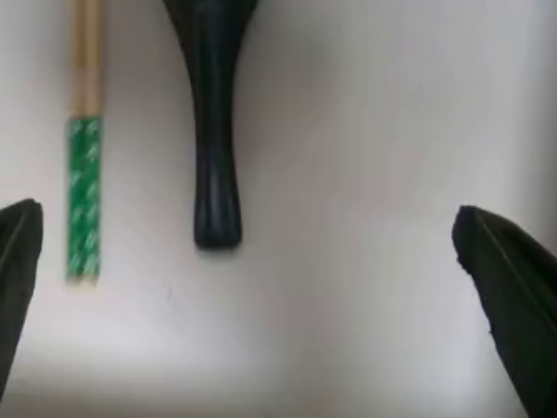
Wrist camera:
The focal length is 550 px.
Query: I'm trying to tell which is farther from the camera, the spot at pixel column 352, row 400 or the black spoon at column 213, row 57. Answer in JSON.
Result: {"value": "spot at pixel column 352, row 400"}
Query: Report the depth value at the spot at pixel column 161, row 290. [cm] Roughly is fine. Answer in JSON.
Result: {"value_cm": 26}
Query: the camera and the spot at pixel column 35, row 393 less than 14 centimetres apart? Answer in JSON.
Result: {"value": false}
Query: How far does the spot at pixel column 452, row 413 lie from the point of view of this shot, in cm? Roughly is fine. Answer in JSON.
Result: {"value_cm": 28}
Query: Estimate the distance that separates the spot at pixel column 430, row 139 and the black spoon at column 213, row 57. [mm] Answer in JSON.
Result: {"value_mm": 106}
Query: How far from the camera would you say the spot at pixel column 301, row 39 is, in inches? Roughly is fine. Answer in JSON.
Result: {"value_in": 10}
